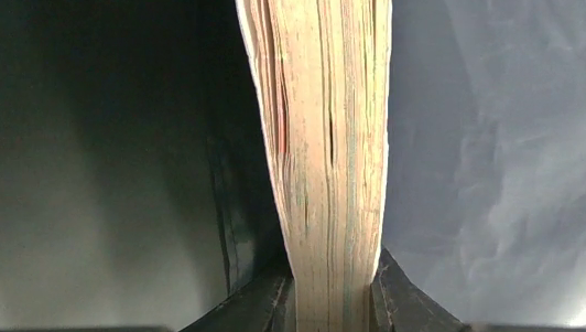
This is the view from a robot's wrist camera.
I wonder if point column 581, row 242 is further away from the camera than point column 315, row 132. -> Yes.
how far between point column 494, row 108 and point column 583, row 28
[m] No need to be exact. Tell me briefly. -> 0.04 metres or so.
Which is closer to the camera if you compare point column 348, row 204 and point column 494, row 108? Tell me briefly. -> I'd say point column 348, row 204.
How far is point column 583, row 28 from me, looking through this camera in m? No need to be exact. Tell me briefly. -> Point column 583, row 28 sits about 0.16 metres away.
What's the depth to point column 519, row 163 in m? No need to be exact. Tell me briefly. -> About 0.17 metres from the camera.
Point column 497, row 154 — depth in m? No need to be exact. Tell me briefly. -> Its depth is about 0.17 metres.
